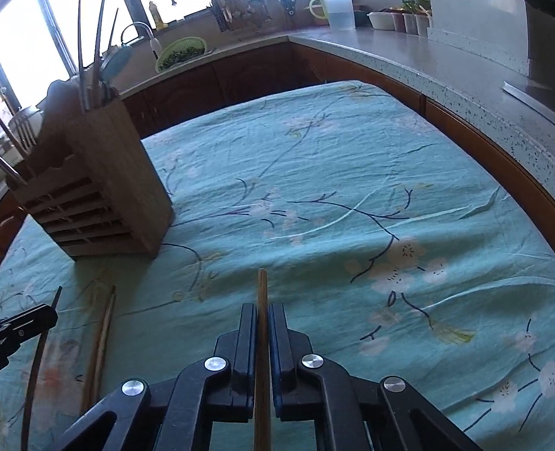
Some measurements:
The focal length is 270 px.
Hey, which is nearer the camera, the surface at (x=219, y=80) or the surface at (x=380, y=310)?
Answer:
surface at (x=380, y=310)
Could you estimate how far the surface at (x=89, y=392) is from the camera? Give it in centimetres.
Answer:
12.5
Find the real distance, not the image one, between the surface at (x=427, y=335) and the surface at (x=380, y=310). Give it in centimetres.
Answer:
3.1
depth of the surface at (x=69, y=156)
Give it in centimetres.
Answer:
13.7
Check whether the distance from the camera to the surface at (x=164, y=53) exceeds 200cm. Answer yes or no.
Answer:
no
Say whether the surface at (x=427, y=335) is located less than 6cm from the camera that shot this. Answer yes or no.
Answer:
no
Report the point-to-point distance between the surface at (x=219, y=80) and the surface at (x=89, y=392). Give it in centimetres.
Answer:
112.9
is the surface at (x=141, y=118) further away than 200cm from cam
Answer yes or no.
Answer:
no
